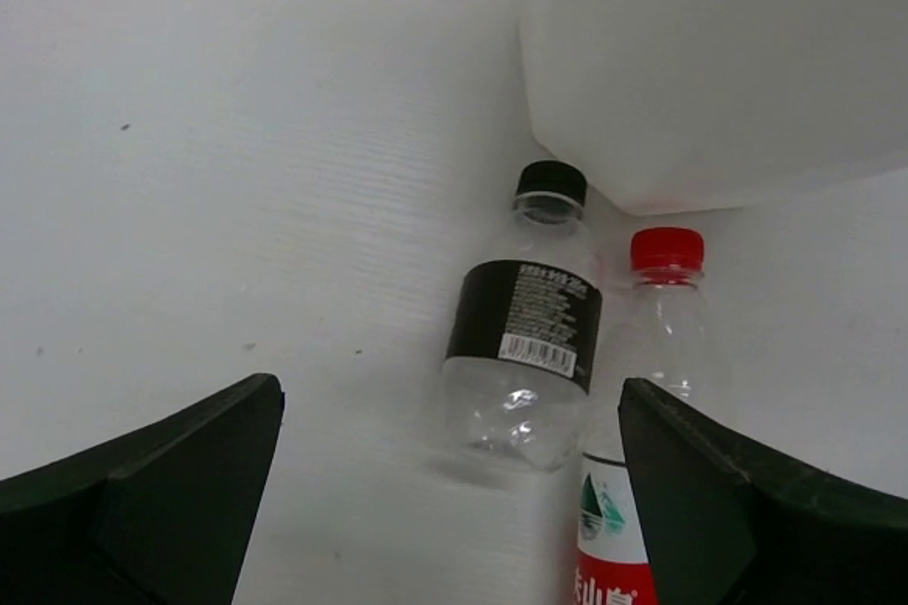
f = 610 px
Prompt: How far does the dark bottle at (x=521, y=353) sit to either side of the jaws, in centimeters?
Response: right: 2.5 cm

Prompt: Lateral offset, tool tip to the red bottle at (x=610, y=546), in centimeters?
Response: right: 6.2 cm

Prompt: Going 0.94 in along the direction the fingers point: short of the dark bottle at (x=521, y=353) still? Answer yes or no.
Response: yes

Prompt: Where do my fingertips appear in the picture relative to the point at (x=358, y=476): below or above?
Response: above

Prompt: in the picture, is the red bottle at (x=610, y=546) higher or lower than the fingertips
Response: lower

